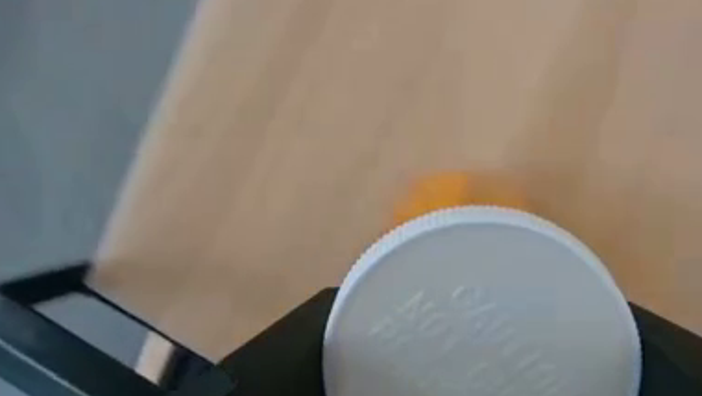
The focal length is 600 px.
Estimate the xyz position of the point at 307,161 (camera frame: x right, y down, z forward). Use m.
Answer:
(-0.011, -0.009, 0.159)

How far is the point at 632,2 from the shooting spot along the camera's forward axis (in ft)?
0.431

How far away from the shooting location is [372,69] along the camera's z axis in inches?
5.95

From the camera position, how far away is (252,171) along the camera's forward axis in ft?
0.537

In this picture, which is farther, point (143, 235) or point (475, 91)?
point (143, 235)

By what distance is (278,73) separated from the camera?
0.159m

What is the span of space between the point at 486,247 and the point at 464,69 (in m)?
0.076

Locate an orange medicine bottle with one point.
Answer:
[446, 204]

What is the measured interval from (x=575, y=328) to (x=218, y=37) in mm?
122

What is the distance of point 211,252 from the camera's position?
0.169 m

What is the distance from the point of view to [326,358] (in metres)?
0.085

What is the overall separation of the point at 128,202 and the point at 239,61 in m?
0.052

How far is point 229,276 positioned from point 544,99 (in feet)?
0.313

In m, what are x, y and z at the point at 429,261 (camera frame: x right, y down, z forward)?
(0.011, 0.009, 0.081)

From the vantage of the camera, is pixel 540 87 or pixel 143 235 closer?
pixel 540 87

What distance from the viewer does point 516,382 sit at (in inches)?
3.20

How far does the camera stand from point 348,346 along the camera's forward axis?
0.277 feet

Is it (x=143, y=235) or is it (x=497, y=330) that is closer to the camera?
(x=497, y=330)
